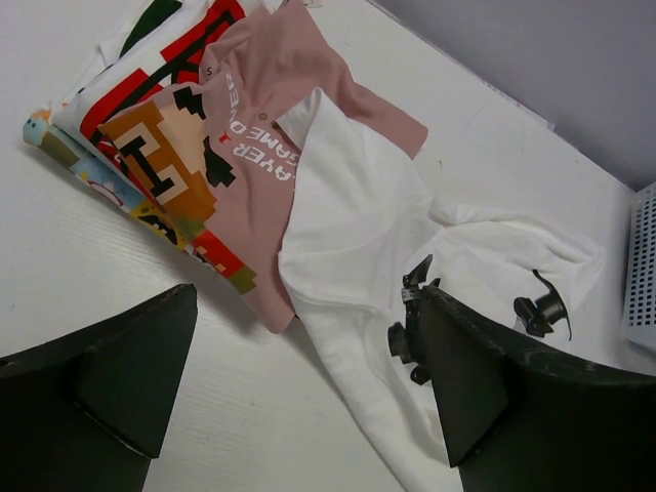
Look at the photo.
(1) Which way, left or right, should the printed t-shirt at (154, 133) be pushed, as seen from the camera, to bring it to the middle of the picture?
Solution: right
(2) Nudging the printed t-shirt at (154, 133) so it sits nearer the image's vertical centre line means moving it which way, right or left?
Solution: right
